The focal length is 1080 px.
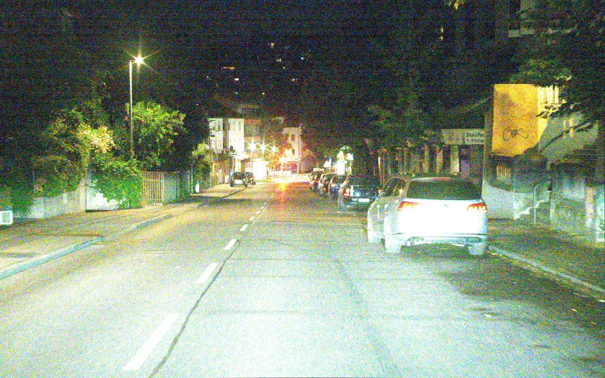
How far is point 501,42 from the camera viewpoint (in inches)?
2030

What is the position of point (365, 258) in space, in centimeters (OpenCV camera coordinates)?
(111, 125, 1860)

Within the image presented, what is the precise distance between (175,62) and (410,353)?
43.5 metres

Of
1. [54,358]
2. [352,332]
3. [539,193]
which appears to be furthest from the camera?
[539,193]

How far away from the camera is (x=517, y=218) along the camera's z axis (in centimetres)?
2921

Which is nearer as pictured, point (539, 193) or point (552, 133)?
point (539, 193)

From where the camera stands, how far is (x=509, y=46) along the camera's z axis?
5248 centimetres

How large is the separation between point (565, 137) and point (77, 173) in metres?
15.8

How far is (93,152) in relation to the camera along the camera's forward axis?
38191mm

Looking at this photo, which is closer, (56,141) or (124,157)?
(56,141)

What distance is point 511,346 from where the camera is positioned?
30.6 ft

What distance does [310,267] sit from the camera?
54.6 ft

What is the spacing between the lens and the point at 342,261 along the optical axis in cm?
1787

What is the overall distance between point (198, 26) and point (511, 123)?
23.2 m

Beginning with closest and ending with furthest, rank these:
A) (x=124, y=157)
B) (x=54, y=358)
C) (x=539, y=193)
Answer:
1. (x=54, y=358)
2. (x=539, y=193)
3. (x=124, y=157)

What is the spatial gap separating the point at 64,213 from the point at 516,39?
82.7 ft

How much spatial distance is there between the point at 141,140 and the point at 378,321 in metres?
39.3

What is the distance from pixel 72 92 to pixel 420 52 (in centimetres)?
1358

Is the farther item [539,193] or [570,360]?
[539,193]

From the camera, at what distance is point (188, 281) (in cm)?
1467

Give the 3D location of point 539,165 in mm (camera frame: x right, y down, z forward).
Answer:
(6323, -530, 28599)

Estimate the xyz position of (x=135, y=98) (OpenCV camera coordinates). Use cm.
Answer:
(-818, -427, 5368)

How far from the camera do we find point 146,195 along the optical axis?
144 ft
